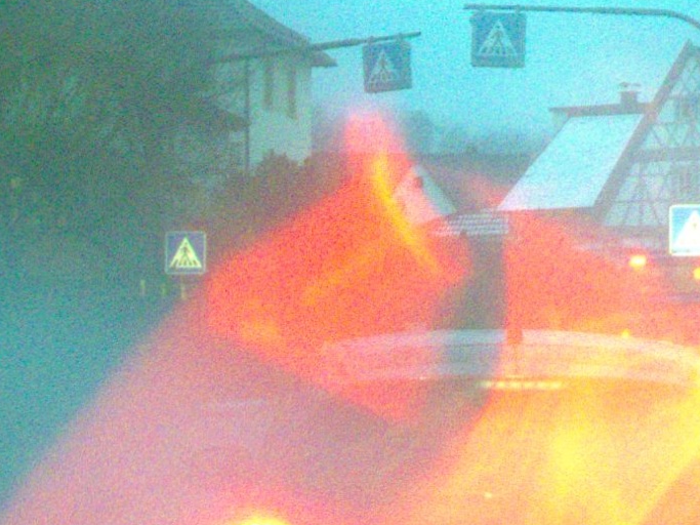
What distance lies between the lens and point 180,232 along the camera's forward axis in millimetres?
62587

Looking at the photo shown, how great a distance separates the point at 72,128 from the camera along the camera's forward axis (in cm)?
5107

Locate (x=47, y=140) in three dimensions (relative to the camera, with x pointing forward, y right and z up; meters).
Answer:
(54.56, -4.68, 1.87)

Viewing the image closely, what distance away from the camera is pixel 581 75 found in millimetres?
53089

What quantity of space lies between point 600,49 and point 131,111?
7199mm

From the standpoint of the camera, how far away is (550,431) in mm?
8676

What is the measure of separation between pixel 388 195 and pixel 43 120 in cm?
2093

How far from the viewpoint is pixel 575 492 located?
8603mm

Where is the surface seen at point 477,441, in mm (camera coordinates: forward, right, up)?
(8659, 315, -438)

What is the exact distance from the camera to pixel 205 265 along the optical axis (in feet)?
206

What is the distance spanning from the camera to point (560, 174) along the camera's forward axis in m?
53.1

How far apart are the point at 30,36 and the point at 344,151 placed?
32.6 meters

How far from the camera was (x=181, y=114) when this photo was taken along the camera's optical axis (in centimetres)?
6249

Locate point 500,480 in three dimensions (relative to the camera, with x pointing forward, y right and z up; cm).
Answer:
(864, 37, -53)

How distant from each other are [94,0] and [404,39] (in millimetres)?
22863

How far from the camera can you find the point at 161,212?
62544mm
